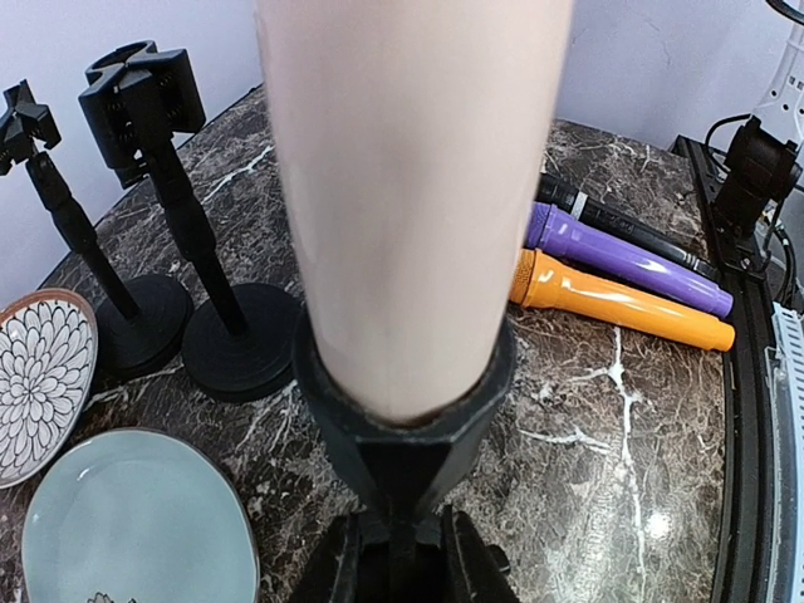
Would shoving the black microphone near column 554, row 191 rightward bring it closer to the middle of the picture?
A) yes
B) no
B)
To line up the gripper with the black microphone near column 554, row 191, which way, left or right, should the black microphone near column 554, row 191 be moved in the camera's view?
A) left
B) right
A)
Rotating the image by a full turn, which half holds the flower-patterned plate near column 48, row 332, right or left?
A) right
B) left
B)
